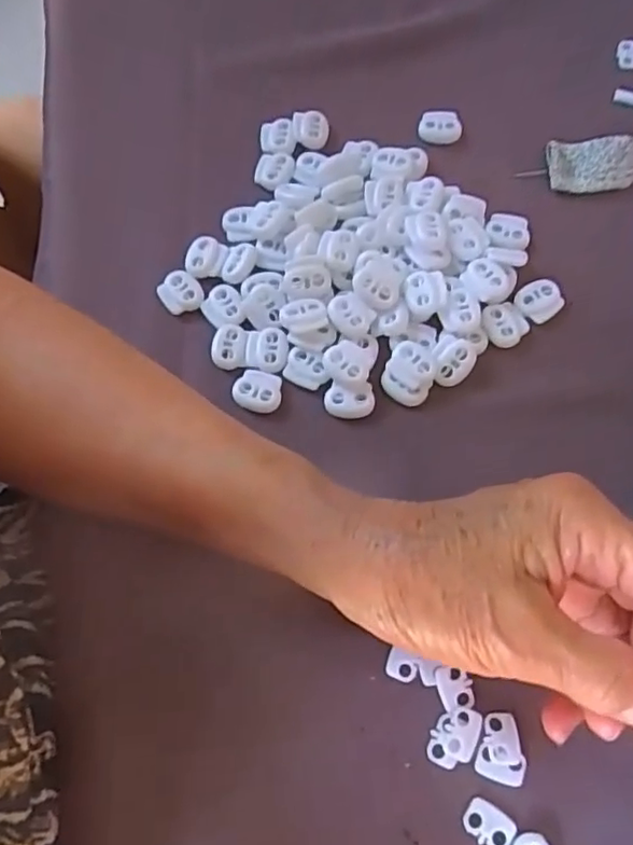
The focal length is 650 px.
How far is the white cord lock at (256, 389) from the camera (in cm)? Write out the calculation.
Endpoints: (231, 392), (281, 392)
Physical span ≈ 2.3 cm
Apparent span = 281 - 231 = 50 px
Distance = focal length · physical span / apparent span = 650 · 2.3 / 50 = 29.9 cm
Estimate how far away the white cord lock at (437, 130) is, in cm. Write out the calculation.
Endpoints: (417, 129), (462, 129)
Physical span ≈ 2.4 cm
Apparent span = 462 - 417 = 45 px
Distance = focal length · physical span / apparent span = 650 · 2.4 / 45 = 34.7 cm
